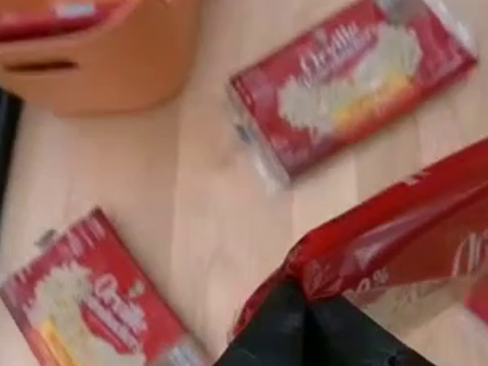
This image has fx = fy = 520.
What distance separates the red popcorn bag located at (352, 74) from the camera in cm? Use a full sentence. In this image, the depth of the red popcorn bag located at (352, 74) is roughly 39.0cm.
Give me the longest visible dimension of the red popcorn bag located at (352, 74). Use cm. Use a full sentence. The actual length of the red popcorn bag located at (352, 74) is close to 18.1cm.
